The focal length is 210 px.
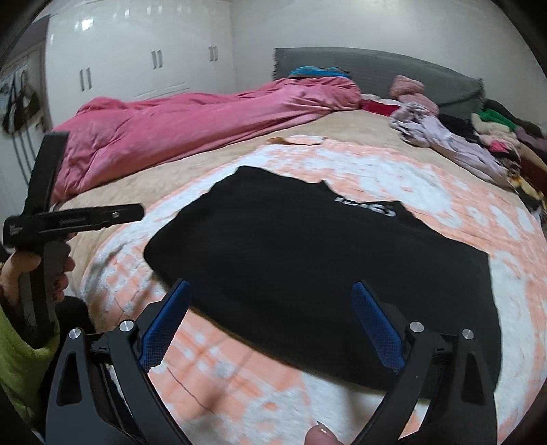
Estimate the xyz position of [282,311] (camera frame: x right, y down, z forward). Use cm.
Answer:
(1.0, 7.8, 17.9)

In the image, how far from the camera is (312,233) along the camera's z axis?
0.804ft

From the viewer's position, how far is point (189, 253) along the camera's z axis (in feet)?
0.767

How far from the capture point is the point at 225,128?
63.3 cm

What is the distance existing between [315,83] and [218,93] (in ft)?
5.404

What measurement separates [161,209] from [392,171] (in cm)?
50.2

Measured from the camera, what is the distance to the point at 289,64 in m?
1.743

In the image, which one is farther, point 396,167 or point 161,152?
point 161,152

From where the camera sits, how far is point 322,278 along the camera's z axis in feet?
0.637

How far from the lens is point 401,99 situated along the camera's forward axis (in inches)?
47.31

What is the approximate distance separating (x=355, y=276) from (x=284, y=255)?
3.03 inches

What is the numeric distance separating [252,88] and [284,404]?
9.791ft

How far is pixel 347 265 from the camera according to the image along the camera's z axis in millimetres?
209

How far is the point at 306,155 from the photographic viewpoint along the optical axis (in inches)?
19.66

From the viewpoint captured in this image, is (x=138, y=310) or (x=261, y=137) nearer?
(x=138, y=310)

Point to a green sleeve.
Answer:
(21, 359)

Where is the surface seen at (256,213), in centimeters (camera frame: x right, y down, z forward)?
(-2.0, -1.5, 26.6)

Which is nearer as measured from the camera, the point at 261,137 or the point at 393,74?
the point at 261,137
